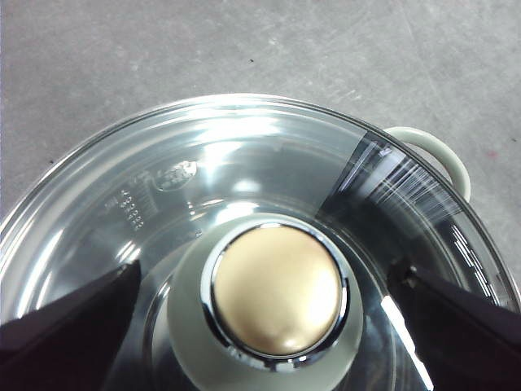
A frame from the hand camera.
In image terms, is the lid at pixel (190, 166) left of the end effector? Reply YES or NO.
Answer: YES
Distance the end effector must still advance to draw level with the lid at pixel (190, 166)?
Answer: Counting only the direction the gripper points, the lid at pixel (190, 166) is ahead of the jaw tips by 9.1 centimetres.
